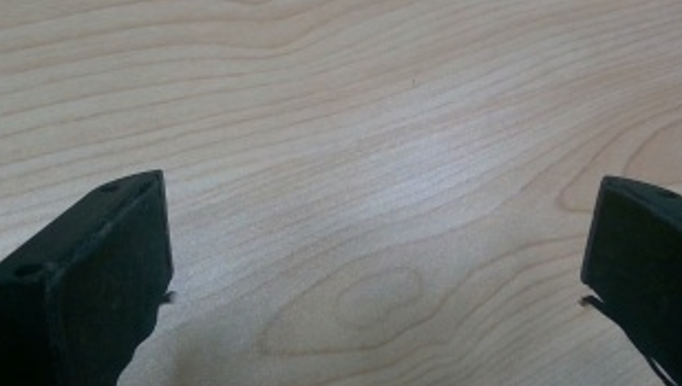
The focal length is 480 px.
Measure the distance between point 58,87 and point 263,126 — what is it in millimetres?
64

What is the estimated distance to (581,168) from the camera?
15.7 cm

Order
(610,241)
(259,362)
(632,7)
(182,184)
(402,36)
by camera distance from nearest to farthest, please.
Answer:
(610,241) < (259,362) < (182,184) < (402,36) < (632,7)

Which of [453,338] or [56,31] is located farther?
[56,31]

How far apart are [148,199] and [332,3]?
0.131 metres

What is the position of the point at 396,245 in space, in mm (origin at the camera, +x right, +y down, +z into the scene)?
(15, 14, 131)

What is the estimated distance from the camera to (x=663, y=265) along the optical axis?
0.252ft

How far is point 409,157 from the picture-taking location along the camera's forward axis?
149 millimetres

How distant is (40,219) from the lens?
120mm

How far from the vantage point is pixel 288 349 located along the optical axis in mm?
112

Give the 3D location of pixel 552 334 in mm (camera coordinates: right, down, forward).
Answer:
(54, 36, 123)

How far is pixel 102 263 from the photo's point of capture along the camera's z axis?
0.229 feet

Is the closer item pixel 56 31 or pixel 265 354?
pixel 265 354

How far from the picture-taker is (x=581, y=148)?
162mm

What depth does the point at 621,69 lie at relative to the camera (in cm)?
19.0

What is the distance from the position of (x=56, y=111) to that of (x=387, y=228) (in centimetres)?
10.3

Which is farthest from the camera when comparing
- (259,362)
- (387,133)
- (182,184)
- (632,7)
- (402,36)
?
(632,7)

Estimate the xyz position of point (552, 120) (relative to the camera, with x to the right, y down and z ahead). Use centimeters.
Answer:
(7.4, -2.6, 16.8)

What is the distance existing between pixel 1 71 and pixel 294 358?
0.412ft

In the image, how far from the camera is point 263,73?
0.160m

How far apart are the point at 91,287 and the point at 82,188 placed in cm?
7.0

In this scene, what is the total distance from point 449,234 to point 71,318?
9.8cm
